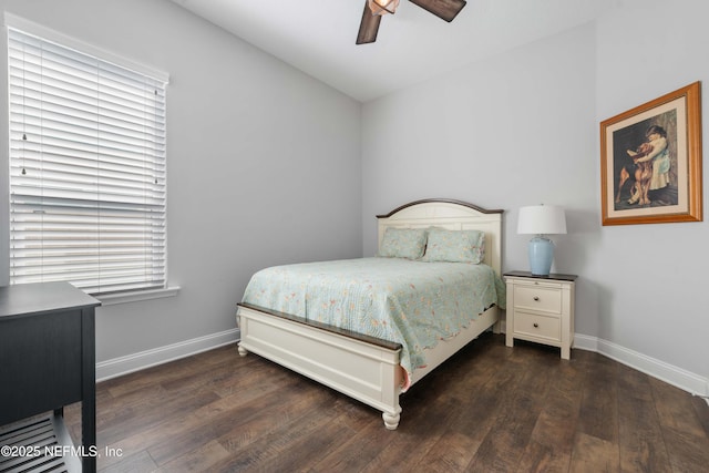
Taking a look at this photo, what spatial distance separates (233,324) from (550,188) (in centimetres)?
320

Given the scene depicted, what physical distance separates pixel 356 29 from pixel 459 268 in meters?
2.28

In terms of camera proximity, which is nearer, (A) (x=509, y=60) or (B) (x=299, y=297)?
(B) (x=299, y=297)

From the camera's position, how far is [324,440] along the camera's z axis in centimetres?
152

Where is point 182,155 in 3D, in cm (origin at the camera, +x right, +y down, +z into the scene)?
(-139, -65, 254)

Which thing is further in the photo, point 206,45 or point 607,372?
point 206,45

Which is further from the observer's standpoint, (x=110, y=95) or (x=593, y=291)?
(x=593, y=291)

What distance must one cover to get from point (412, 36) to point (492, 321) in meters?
2.78

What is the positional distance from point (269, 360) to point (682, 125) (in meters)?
3.30

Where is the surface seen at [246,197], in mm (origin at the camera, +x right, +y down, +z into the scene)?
(-1025, -368, 2988)

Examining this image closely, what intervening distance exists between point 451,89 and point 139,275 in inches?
140

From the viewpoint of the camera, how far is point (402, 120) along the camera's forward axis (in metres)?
3.99

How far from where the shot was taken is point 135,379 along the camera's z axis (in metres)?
2.15

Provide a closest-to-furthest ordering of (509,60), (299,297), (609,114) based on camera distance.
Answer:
(299,297)
(609,114)
(509,60)

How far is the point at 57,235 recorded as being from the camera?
1.99 metres

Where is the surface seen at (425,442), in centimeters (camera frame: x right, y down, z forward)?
(34, 98, 150)

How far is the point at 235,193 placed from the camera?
9.51 feet

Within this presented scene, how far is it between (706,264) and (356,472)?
95.2 inches

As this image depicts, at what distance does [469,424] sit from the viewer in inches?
64.4

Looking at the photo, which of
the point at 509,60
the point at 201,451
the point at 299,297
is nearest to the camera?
the point at 201,451

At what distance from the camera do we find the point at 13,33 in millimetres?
1850

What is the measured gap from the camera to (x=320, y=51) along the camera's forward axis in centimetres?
314

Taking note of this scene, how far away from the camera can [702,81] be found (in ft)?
6.41
